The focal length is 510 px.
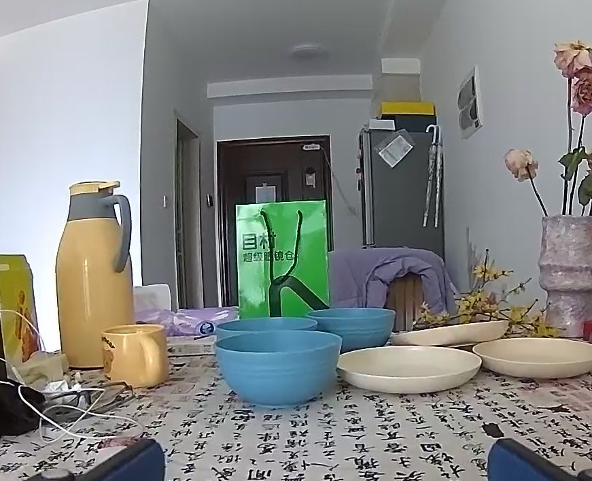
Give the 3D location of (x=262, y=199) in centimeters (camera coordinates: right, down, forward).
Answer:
(-36.7, -44.4, 548.6)

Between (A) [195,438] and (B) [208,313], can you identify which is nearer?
(A) [195,438]

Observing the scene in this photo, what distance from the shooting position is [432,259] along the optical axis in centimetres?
163.7

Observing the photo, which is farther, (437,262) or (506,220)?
(506,220)

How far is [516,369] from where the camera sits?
0.601 metres

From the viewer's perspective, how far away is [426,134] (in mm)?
3551

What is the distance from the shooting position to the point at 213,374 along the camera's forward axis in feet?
2.395

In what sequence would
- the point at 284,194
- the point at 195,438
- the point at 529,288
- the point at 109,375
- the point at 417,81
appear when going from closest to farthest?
the point at 195,438 → the point at 109,375 → the point at 529,288 → the point at 417,81 → the point at 284,194

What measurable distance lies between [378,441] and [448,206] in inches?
125.12

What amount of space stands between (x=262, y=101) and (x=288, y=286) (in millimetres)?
4751

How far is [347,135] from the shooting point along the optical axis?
17.646 feet

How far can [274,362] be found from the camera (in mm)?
516

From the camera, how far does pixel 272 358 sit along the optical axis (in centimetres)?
51.5

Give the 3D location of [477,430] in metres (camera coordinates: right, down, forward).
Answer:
(0.174, 0.178, 0.439)

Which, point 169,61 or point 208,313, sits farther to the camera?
point 169,61

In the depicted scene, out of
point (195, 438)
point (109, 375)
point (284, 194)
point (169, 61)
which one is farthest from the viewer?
point (284, 194)

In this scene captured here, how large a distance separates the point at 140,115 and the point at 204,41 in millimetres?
1258

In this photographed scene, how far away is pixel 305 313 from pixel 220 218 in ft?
15.086

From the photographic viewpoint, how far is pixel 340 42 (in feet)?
13.750

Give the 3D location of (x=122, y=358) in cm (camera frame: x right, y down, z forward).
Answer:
(-24.0, 15.5, 65.3)

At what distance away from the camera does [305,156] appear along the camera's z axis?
17.979ft

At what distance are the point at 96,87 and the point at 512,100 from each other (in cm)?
259.4

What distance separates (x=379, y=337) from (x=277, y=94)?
4715 mm
